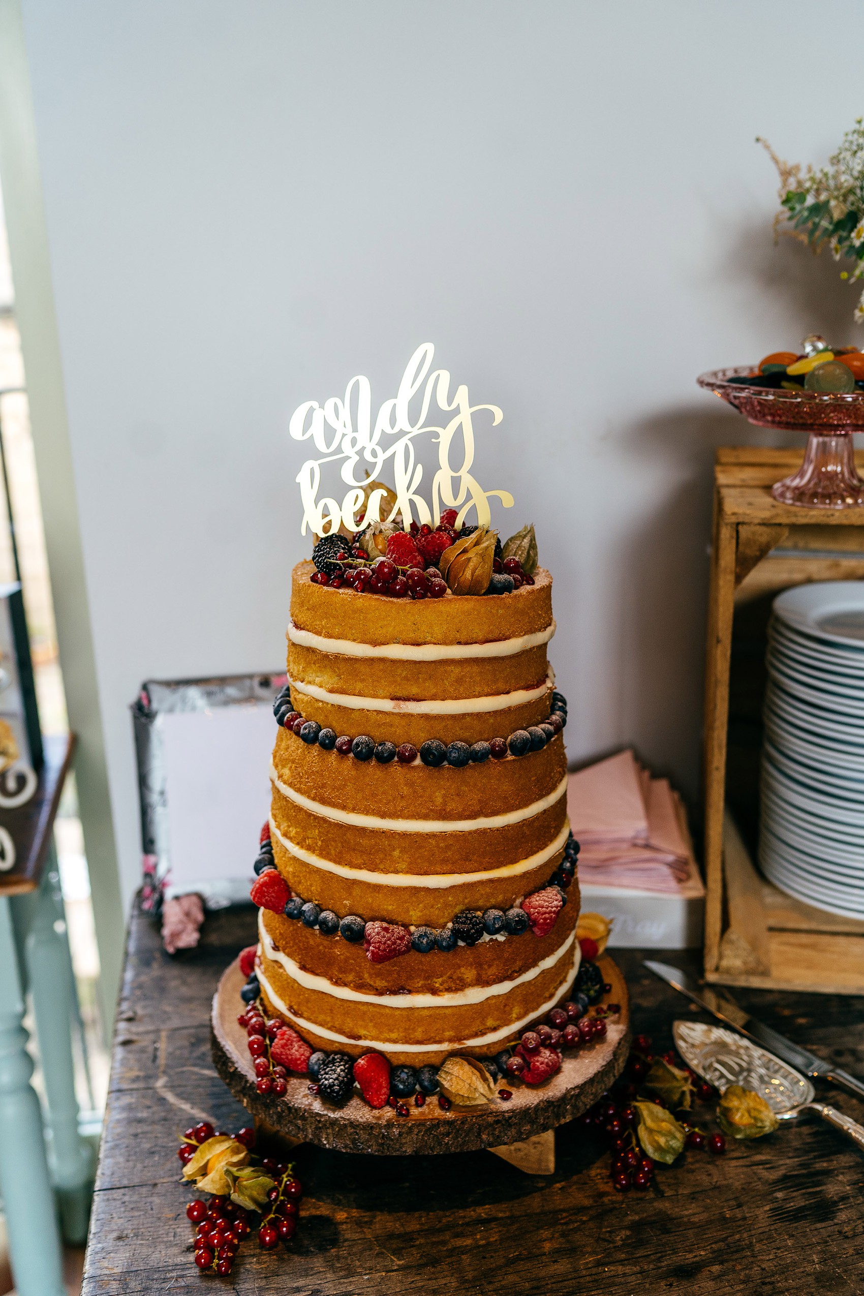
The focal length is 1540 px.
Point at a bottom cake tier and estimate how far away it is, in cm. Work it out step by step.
Position in the image: (406, 1006)
Opposite edges: (263, 995), (569, 990)
Span in the image = √((569 − 263)² + (995 − 990)²) = 306 px
True span ≈ 20.9 cm
Depth = focal length × true span ÷ span in the image = 1540 × 20.9 ÷ 306 = 105.2 cm
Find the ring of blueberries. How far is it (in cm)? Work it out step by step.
Position in the image: (423, 932)
Opposite edges: (285, 914), (565, 903)
Span in the image = √((565 − 285)² + (914 − 903)²) = 280 px
True span ≈ 18.7 cm
Depth = focal length × true span ÷ span in the image = 1540 × 18.7 ÷ 280 = 102.8 cm
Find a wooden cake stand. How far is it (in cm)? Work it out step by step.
Position in the image: (429, 1120)
Opposite edges: (227, 1085), (596, 1097)
Span in the image = √((596 − 227)² + (1097 − 1085)²) = 369 px
True span ≈ 24.8 cm
Depth = focal length × true span ÷ span in the image = 1540 × 24.8 ÷ 369 = 103.5 cm
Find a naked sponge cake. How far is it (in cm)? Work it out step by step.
Position in the image: (414, 811)
Opposite edges: (378, 1102), (451, 511)
Span in the image = √((451 − 378)² + (1102 − 511)²) = 595 px
True span ≈ 39.9 cm
Depth = focal length × true span ÷ span in the image = 1540 × 39.9 ÷ 595 = 103.3 cm
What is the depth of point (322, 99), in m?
1.31
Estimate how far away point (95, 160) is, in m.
1.32
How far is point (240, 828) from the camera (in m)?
1.43
